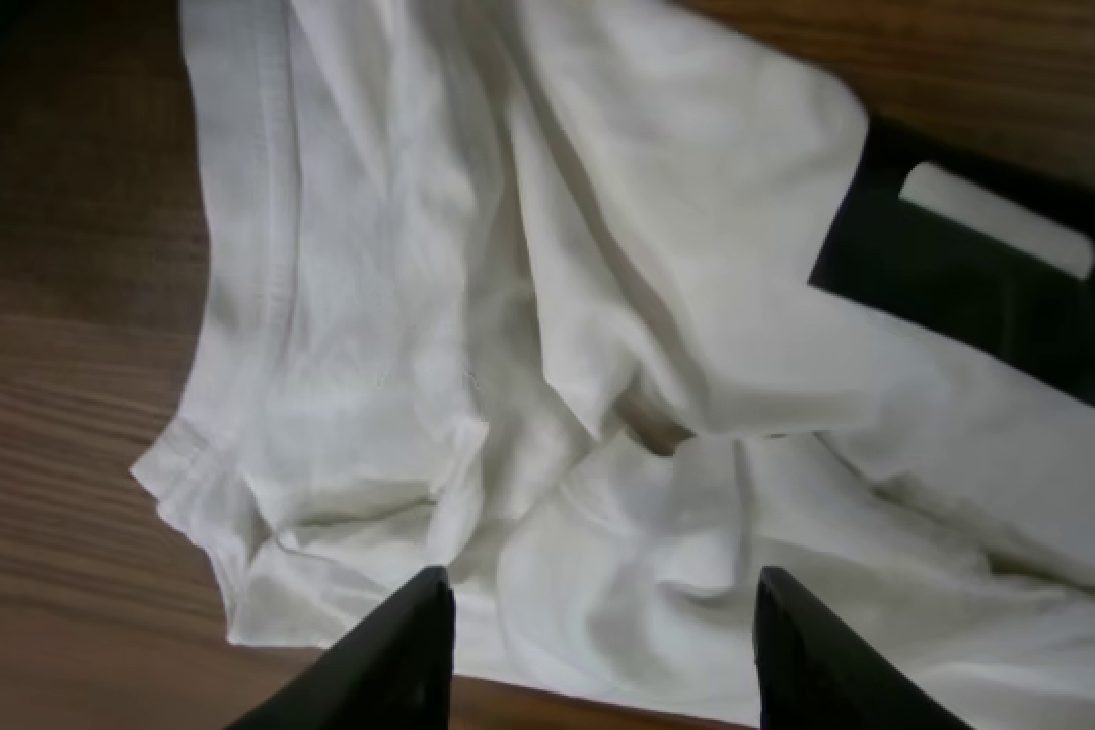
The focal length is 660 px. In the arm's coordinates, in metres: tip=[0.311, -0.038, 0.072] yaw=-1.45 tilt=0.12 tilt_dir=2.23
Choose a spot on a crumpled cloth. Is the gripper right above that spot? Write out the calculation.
Crumpled cloth: at (568, 366)
Spot straight below the gripper: (641, 340)
Error right in the image ≈ -0.018 m
Error up in the image ≈ -0.008 m
Image right, in the arm's axes = (cos(yaw), sin(yaw)) = (cos(-1.45), sin(-1.45)) = (0.121, -0.993)
Image up, in the arm's axes = (-sin(yaw), cos(yaw)) = (0.993, 0.121)
Move = error right × image right + error up × image up = -0.018 × (0.121, -0.993) + (-0.008) × (0.993, 0.121) = (-0.010, 0.017) m
Goal = tip + move = (0.311, -0.038) + (-0.010, 0.017) = (0.301, -0.021) m
Distance to move = √((-0.010)² + 0.017²) = 0.01972 m
Lined up (within 0.02 m)? 0.01972 < 0.02, so yes
